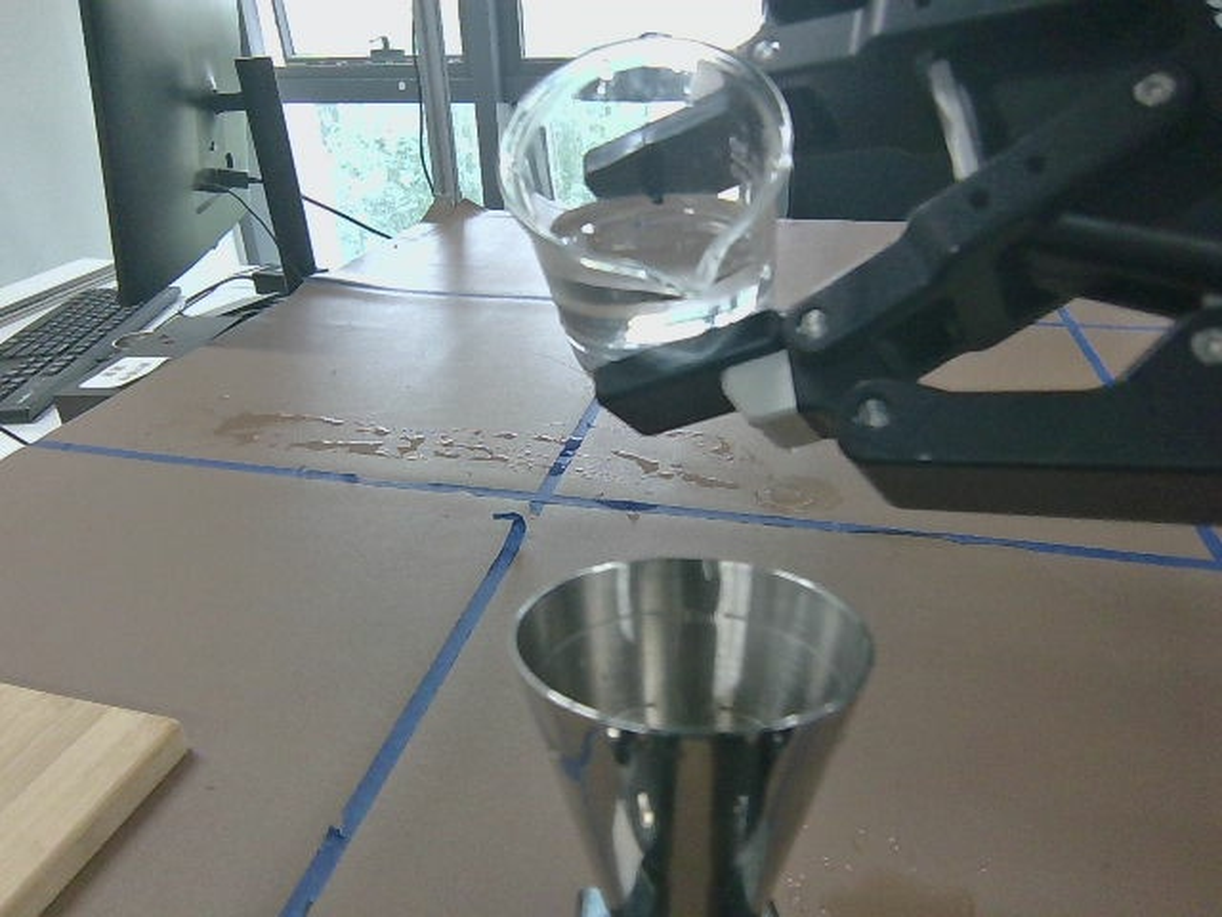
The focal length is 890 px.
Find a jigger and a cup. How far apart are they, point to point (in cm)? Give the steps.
Jigger: at (701, 772), depth ≈ 16.0 cm
Cup: at (646, 161), depth ≈ 16.1 cm
Difference in the image plane ≈ 11.1 cm
Depth difference = 16.1 − 16.0 = 0.1 cm
Distance = √(difference in the image plane² + depth difference²) = √(11.1² + 0.1²) = 11.1 cm
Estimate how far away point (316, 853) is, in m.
0.341
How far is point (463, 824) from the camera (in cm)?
35.1
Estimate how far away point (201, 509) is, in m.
0.574
